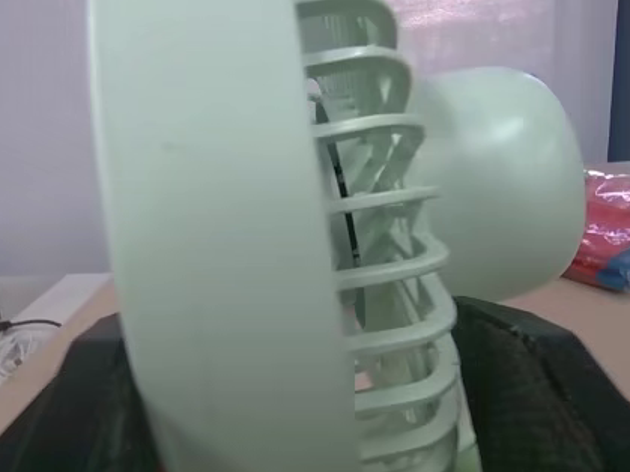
Query: How much is the distance from the surface at column 253, row 341 to the surface at column 569, row 140, in millimeters?
Result: 86 mm
Query: How much is the distance from the surface at column 152, row 203 to the surface at column 564, row 157, in millimeters?
Result: 85 mm
Query: How much is the distance from the surface at column 540, row 248 to the surface at column 439, row 448, in millimeters?
Result: 50 mm
Query: I'd like the distance from the camera to the surface at column 439, row 448. Report lengths in millimeters.
Result: 78 mm
Query: I'm checking: the surface at column 152, row 203 further than 130 mm from the camera? (Y/N)
Result: N
Query: Is the surface at column 253, row 341 more in the foreground than the surface at column 540, row 248? (Y/N)
Result: Y
Query: The surface at column 149, row 379 or the surface at column 564, row 157, which one's closer?
Result: the surface at column 149, row 379
